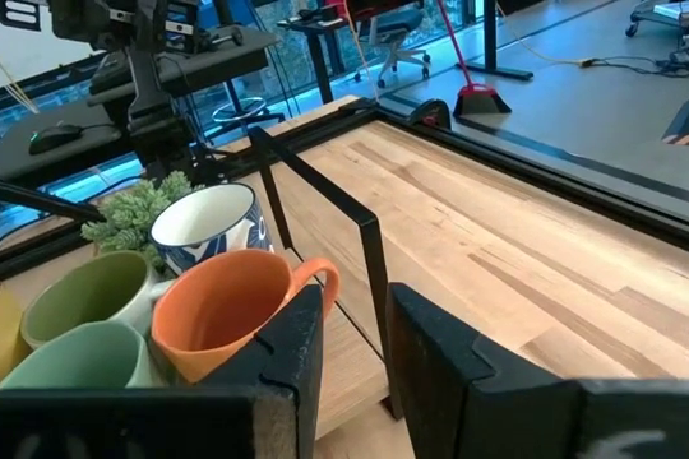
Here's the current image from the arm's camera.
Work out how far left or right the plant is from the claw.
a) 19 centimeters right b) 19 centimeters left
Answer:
b
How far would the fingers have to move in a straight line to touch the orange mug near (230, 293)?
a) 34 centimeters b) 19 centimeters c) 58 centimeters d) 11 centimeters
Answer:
b
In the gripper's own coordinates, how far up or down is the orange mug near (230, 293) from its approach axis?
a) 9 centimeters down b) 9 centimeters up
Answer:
a
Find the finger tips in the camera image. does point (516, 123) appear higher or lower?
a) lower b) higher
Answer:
b
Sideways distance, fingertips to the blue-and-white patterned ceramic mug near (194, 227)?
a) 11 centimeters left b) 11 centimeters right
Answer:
a
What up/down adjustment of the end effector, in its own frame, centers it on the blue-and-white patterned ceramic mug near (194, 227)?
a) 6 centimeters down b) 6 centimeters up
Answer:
a
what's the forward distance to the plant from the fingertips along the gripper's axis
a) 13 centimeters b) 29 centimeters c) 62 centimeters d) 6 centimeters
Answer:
b
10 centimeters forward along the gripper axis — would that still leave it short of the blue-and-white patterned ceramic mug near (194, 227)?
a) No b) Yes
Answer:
b
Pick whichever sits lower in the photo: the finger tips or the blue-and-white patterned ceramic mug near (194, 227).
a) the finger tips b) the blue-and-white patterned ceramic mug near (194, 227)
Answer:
a
